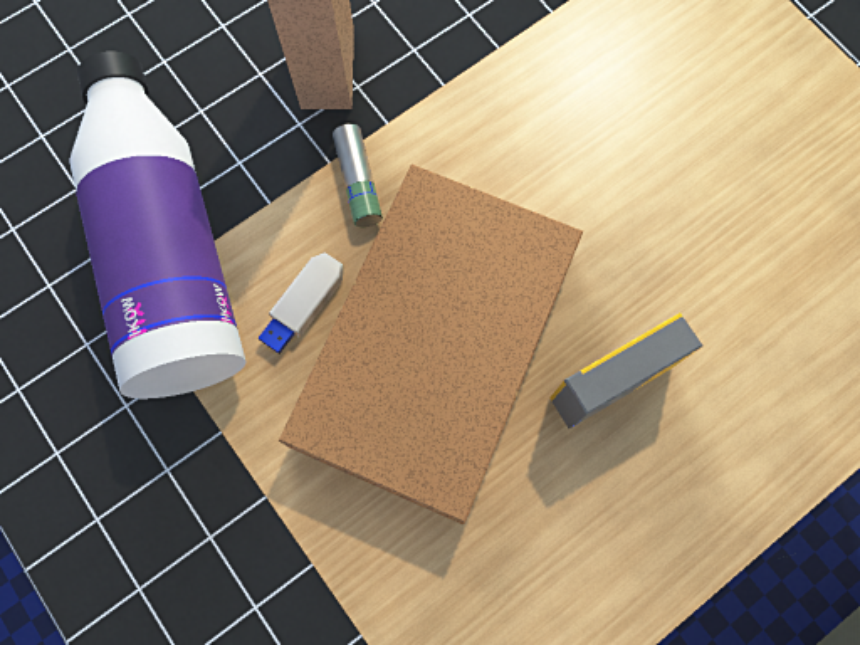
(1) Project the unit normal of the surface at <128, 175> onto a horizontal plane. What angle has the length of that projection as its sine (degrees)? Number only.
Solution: 8
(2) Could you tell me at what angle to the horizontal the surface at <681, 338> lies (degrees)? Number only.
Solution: 0
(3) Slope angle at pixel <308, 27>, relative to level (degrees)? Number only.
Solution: 90
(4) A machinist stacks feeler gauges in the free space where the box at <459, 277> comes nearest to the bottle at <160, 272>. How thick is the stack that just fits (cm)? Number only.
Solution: 3.0
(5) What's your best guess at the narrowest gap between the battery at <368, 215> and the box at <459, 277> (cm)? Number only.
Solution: 0.6
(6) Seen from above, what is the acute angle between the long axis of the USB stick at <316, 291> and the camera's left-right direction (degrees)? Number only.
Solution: 56
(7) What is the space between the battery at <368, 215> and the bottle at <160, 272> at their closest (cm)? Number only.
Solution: 6.6
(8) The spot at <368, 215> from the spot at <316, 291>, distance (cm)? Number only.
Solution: 4.4
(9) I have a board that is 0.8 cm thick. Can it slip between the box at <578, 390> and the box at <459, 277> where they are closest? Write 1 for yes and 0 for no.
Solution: 1
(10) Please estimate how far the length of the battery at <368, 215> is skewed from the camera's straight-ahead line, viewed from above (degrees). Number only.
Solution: 13
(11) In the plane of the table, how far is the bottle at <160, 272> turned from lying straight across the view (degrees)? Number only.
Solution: 72
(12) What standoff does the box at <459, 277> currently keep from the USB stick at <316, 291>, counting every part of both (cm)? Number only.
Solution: 1.1
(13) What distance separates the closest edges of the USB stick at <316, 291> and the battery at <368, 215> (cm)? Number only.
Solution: 2.0
